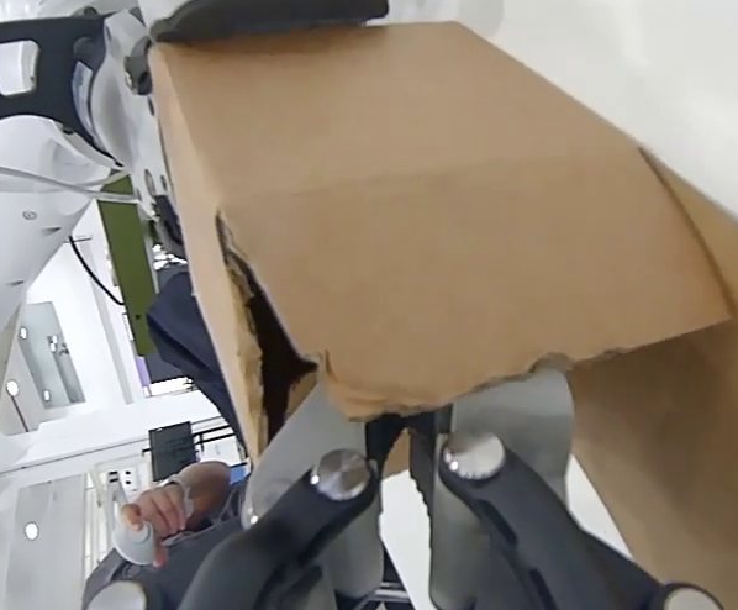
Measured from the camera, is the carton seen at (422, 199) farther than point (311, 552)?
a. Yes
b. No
a.
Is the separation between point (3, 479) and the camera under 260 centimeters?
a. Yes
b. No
b.
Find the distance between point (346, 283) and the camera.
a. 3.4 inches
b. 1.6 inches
a.
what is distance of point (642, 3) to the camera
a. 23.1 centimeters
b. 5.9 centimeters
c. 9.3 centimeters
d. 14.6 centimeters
c.
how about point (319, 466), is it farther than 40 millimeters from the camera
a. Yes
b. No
a.
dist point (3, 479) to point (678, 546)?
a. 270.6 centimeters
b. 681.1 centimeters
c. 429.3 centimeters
b.
